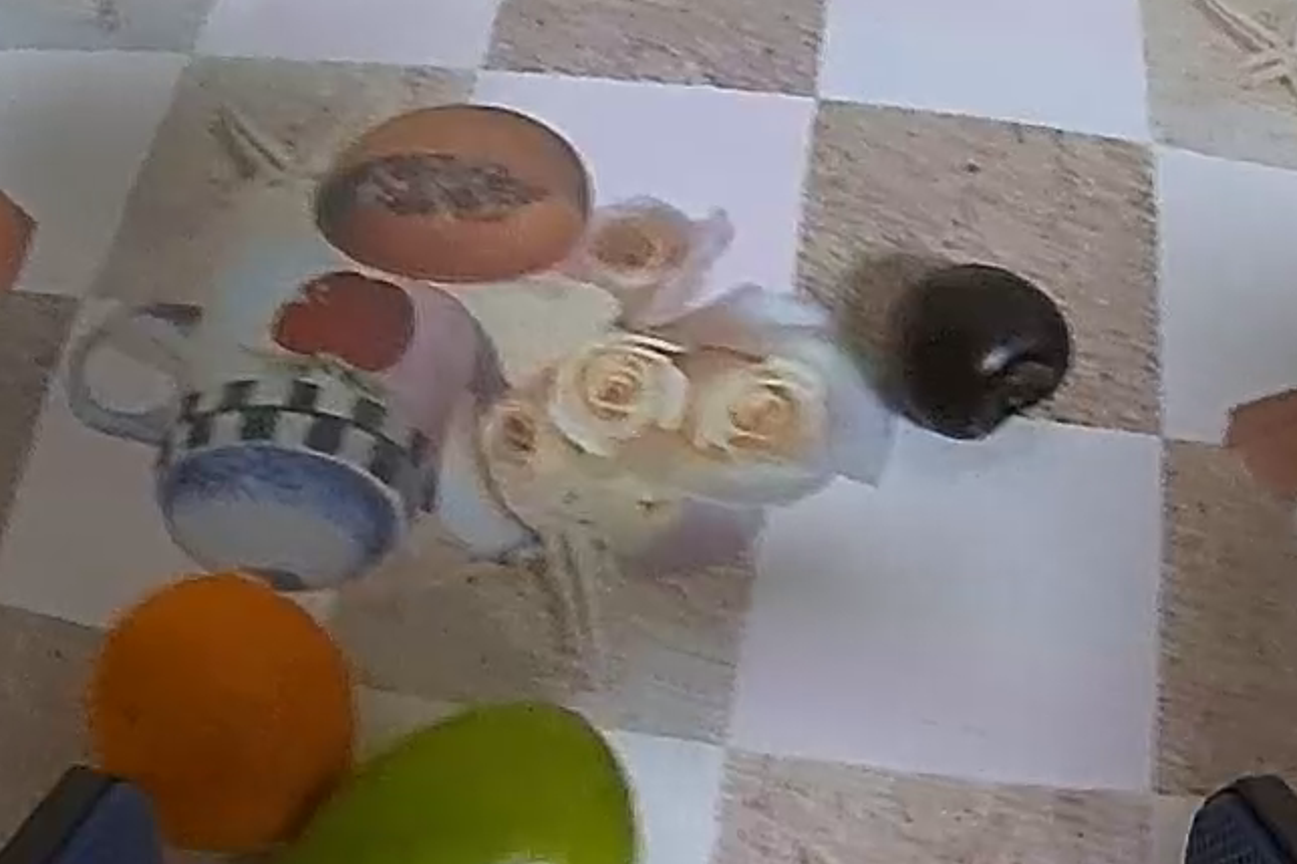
One person says the green mango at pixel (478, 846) is left of the orange at pixel (220, 691) in the camera view; another says right. Which word did the mistaken person use: left or right?
Left.

After the wrist spins the camera half a turn around its viewing axis, where would the dark round fruit at pixel (981, 337) be relative to the orange at pixel (220, 691): right or left?
Left.

If this image were displayed normally, would the dark round fruit at pixel (981, 337) show up on the left or right half?
Right.

